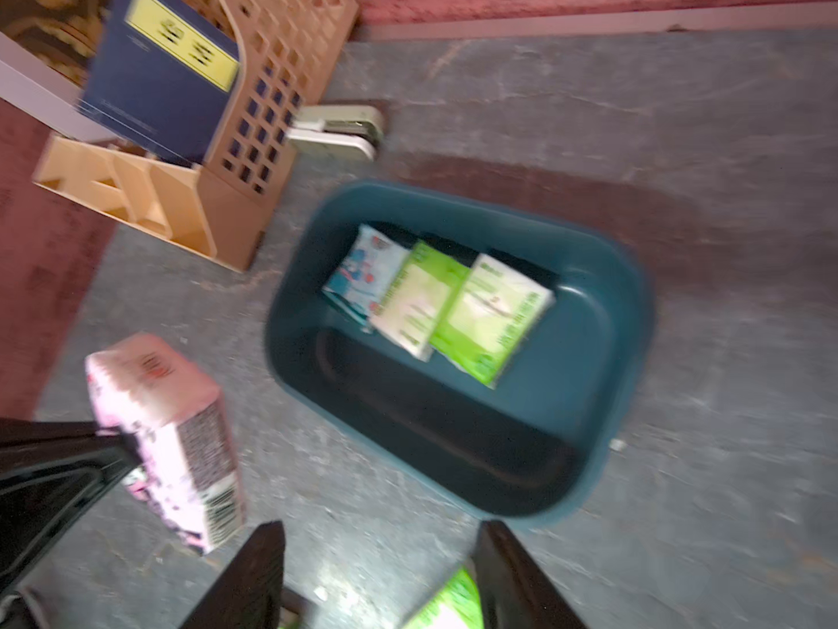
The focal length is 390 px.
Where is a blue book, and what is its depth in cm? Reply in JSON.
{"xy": [165, 65], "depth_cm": 36.9}
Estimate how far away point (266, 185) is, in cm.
41.1
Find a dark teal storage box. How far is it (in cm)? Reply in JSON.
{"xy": [509, 448], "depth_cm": 26.6}
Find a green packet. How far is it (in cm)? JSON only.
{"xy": [501, 301], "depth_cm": 26.4}
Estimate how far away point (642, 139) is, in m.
0.277
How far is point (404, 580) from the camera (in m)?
0.279
